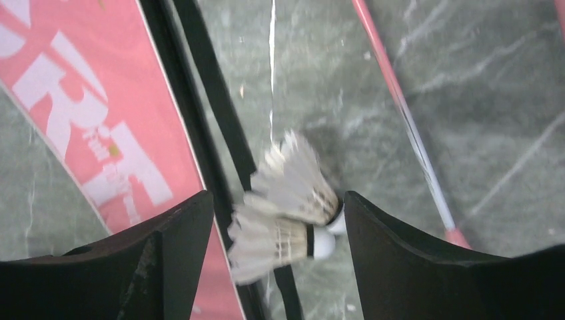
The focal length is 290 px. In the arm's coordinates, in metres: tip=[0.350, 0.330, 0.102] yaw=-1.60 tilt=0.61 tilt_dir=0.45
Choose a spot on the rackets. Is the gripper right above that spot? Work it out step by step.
Rackets: at (411, 127)
Spot straight below the gripper: (301, 164)
Gap right in the picture ≈ 0.067 m
Gap up in the picture ≈ 0.023 m
Picture right, in the arm's axes = (cos(yaw), sin(yaw)) = (cos(-1.60), sin(-1.60)) = (-0.029, -1.000)
Picture up, in the arm's axes = (-sin(yaw), cos(yaw)) = (1.000, -0.029)
Move = gap right * picture right + gap up * picture up = 0.067 * (-0.029, -1.000) + 0.023 * (1.000, -0.029) = (0.021, -0.068) m
New position = tip + move = (0.350, 0.330) + (0.021, -0.068) = (0.371, 0.262) m
Distance to move = sqrt(0.021^2 + (-0.068)^2) = 0.071 m
Lined up (within 0.02 m)? 0.071 >= 0.02, so no
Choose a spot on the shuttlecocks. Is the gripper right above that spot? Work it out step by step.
Shuttlecocks: at (293, 193)
Spot straight below the gripper: (301, 164)
Gap right in the picture ≈ -0.003 m
Gap up in the picture ≈ -0.019 m
Picture right, in the arm's axes = (cos(yaw), sin(yaw)) = (cos(-1.60), sin(-1.60)) = (-0.029, -1.000)
Picture up, in the arm's axes = (-sin(yaw), cos(yaw)) = (1.000, -0.029)
Move = gap right * picture right + gap up * picture up = -0.003 * (-0.029, -1.000) + (-0.019) * (1.000, -0.029) = (-0.019, 0.004) m
New position = tip + move = (0.350, 0.330) + (-0.019, 0.004) = (0.331, 0.334) m
Distance to move = sqrt((-0.019)^2 + 0.004^2) = 0.019 m
Lined up (within 0.02 m)? 0.019 < 0.02, so yes
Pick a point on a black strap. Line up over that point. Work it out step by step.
Black strap: at (223, 112)
Spot straight below the gripper: (301, 164)
Gap right in the picture ≈ -0.079 m
Gap up in the picture ≈ 0.024 m
Picture right, in the arm's axes = (cos(yaw), sin(yaw)) = (cos(-1.60), sin(-1.60)) = (-0.029, -1.000)
Picture up, in the arm's axes = (-sin(yaw), cos(yaw)) = (1.000, -0.029)
Move = gap right * picture right + gap up * picture up = -0.079 * (-0.029, -1.000) + 0.024 * (1.000, -0.029) = (0.026, 0.078) m
New position = tip + move = (0.350, 0.330) + (0.026, 0.078) = (0.376, 0.408) m
Distance to move = sqrt(0.026^2 + 0.078^2) = 0.082 m
Lined up already (within 0.02 m)? 0.082 >= 0.02, so no
